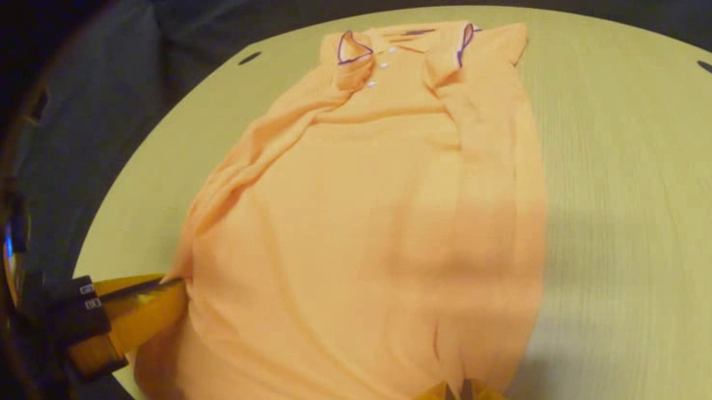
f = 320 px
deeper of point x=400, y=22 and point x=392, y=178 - point x=400, y=22
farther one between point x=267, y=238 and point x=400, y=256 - point x=267, y=238
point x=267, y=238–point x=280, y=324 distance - 0.067 m
